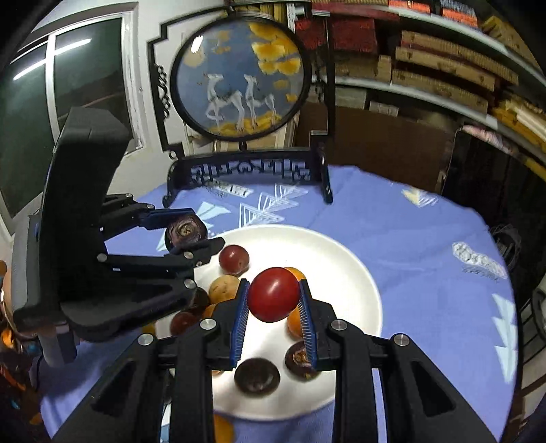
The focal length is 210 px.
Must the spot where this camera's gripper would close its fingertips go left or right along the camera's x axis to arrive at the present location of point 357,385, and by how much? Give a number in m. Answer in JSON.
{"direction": "right", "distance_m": 0.023}

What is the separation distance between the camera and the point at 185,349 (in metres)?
0.061

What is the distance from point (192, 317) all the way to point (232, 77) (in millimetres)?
432

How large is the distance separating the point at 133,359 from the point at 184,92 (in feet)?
1.607

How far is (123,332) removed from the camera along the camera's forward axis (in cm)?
7.8

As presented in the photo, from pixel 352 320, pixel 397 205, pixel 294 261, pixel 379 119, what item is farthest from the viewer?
pixel 379 119

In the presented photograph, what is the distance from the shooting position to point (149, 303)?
0.295 feet

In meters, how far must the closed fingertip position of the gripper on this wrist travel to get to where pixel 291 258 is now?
0.169

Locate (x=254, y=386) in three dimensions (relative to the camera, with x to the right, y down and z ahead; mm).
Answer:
(-18, 137, 148)

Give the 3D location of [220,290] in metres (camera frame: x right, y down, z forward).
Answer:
(-0.060, 0.065, 0.223)

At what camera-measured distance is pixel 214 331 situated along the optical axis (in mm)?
73

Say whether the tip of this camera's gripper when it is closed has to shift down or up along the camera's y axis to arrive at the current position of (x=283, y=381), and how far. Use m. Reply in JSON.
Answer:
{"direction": "down", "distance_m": 0.111}

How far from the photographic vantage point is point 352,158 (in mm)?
1031

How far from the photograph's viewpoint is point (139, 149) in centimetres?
109.1

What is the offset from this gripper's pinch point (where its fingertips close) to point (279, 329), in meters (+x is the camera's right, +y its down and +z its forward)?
(0.004, 0.073, 0.089)

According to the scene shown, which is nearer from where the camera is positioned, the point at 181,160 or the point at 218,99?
the point at 218,99

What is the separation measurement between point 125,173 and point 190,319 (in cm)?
129.7

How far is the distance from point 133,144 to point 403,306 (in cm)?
155.2

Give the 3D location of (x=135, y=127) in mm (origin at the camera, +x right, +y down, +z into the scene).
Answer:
(-907, -681, 1023)

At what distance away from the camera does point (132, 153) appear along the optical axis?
1.042 m

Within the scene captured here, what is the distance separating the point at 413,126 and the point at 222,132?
35.26 inches

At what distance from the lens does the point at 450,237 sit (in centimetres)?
30.9

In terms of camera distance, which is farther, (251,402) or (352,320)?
(352,320)

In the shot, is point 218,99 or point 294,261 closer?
point 294,261

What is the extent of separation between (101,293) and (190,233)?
10.4 cm

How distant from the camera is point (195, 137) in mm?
1348

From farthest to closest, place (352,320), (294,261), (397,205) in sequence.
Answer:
(397,205)
(294,261)
(352,320)
